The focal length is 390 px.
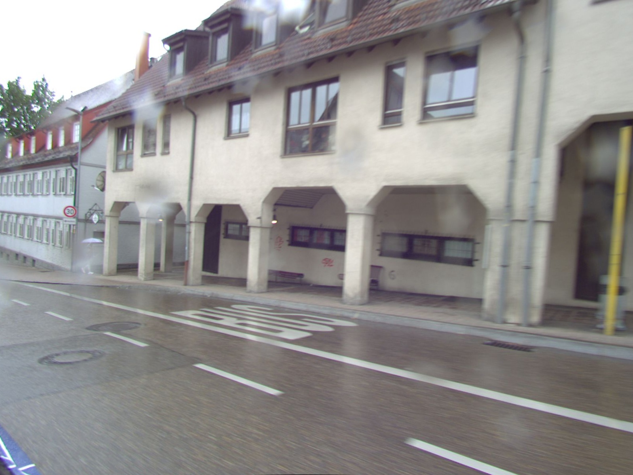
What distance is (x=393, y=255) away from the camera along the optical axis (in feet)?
41.2

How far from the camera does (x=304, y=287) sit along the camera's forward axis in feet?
46.1

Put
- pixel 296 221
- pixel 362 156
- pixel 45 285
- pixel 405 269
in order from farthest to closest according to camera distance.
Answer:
pixel 45 285 → pixel 296 221 → pixel 405 269 → pixel 362 156

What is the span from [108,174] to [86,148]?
3.47 meters

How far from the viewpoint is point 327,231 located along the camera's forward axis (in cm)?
1415

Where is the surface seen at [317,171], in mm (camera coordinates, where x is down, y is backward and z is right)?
(-1699, -10542, 16)

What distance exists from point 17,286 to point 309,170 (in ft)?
44.0

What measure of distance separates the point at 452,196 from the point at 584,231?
128 inches

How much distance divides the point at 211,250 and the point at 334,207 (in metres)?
7.10

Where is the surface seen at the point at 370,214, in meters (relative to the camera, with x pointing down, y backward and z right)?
(-0.55, -9.70, 1.32)

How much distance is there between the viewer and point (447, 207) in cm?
1138

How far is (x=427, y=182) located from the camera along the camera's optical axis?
860 cm

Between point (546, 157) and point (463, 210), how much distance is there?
3.94 m

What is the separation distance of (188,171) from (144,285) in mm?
4598

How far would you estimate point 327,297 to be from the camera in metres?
11.2

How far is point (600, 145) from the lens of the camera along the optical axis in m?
9.20

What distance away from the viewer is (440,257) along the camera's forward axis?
11545 millimetres

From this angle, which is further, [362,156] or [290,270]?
[290,270]

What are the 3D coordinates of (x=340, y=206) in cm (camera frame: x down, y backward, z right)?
(-106, -1371, 83)

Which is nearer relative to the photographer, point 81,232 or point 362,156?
point 362,156

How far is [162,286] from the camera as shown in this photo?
14741mm

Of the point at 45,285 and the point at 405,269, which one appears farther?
the point at 45,285

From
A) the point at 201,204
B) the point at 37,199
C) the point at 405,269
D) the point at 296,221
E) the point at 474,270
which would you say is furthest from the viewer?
the point at 37,199
